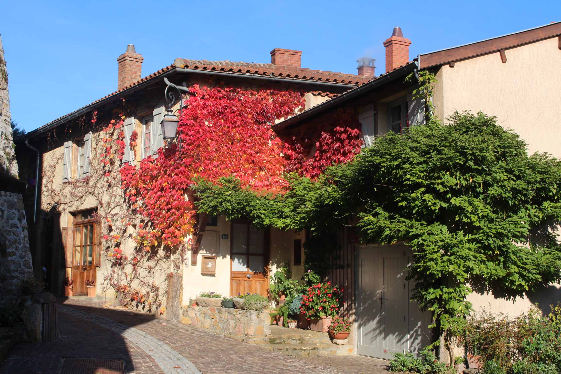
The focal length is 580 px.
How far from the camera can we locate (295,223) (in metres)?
11.3

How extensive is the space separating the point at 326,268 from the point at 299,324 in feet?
4.24

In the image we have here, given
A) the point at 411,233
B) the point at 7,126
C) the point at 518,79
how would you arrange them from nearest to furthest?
the point at 411,233, the point at 518,79, the point at 7,126

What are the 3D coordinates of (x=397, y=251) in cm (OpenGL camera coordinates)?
(210, -115, -1031)

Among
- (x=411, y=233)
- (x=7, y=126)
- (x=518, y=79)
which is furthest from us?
(x=7, y=126)

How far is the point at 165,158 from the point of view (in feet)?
43.7

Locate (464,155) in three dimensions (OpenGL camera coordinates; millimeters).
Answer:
(2613, 442, -8200)

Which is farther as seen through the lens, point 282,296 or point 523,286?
point 282,296

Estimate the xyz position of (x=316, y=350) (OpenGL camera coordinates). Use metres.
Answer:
(0.66, -3.02, -10.67)

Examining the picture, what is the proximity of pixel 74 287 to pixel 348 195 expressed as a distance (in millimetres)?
10431

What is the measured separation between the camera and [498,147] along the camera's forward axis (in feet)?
28.7

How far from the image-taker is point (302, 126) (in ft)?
45.2

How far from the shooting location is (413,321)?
31.9 feet

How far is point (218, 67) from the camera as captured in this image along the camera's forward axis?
13.3 metres

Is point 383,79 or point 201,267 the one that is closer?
point 383,79

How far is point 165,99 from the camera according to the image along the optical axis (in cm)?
1398

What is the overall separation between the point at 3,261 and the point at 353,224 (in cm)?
670

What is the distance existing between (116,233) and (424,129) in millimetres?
9417

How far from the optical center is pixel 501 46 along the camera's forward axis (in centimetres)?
1004

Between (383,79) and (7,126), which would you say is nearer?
(383,79)

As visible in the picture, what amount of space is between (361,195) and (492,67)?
10.8 feet

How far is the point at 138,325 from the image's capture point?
39.4 ft

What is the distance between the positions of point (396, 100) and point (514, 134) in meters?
2.74
